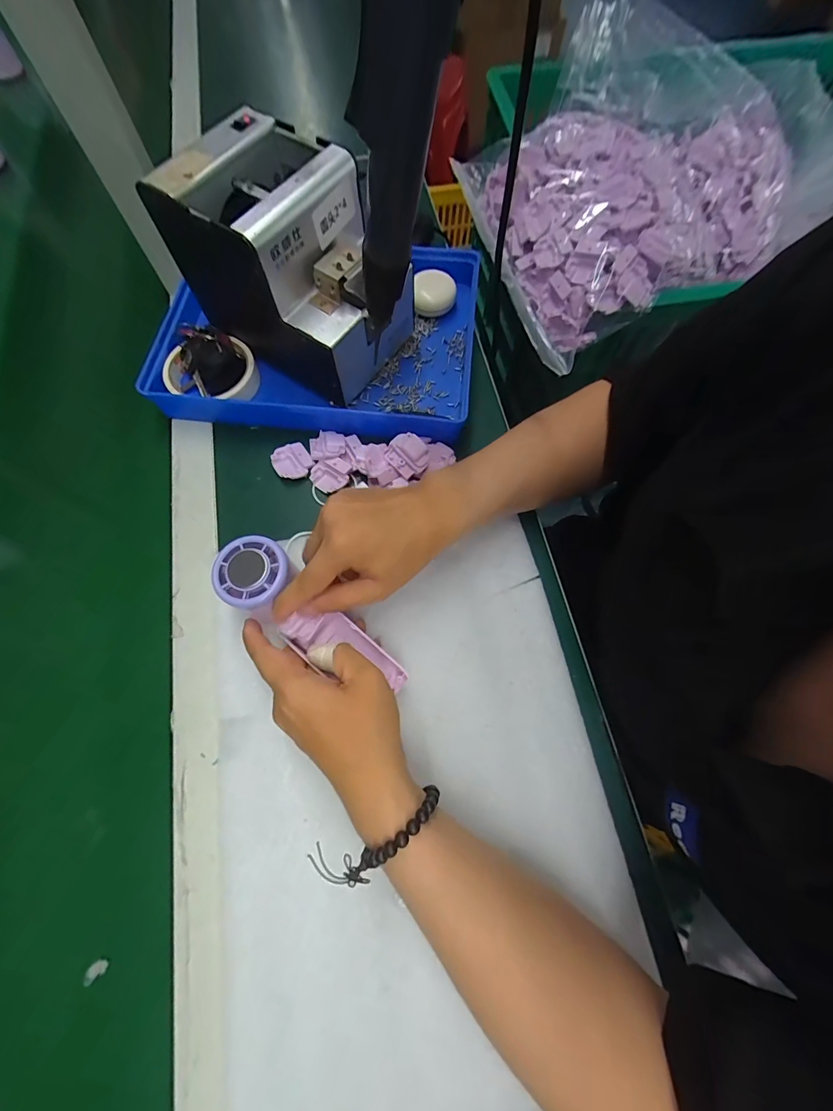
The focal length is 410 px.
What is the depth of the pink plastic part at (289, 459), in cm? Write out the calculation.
Opposite edges: (270, 462), (314, 462)
Real size ~ 4.2 cm
Size in pixels = 314 - 270 = 44 px
Depth = focal length * real size / size in pixels = 410 * 4.2 / 44 = 39.1 cm
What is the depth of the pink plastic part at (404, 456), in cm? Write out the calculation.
Opposite edges: (408, 432), (408, 481)
Real size ~ 4.5 cm
Size in pixels = 481 - 432 = 49 px
Depth = focal length * real size / size in pixels = 410 * 4.5 / 49 = 37.7 cm
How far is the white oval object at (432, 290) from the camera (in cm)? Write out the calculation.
Opposite edges: (434, 268), (434, 318)
Real size ~ 5.4 cm
Size in pixels = 318 - 268 = 50 px
Depth = focal length * real size / size in pixels = 410 * 5.4 / 50 = 44.3 cm
